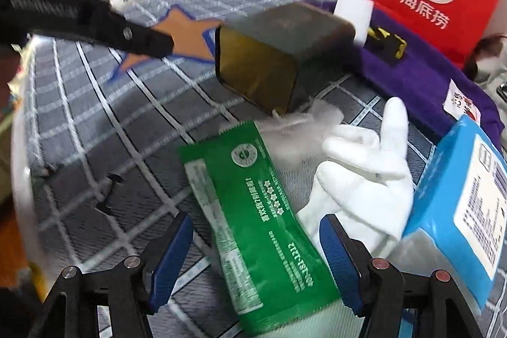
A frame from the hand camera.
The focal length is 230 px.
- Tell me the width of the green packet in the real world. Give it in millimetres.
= 46
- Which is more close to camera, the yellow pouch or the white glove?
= white glove
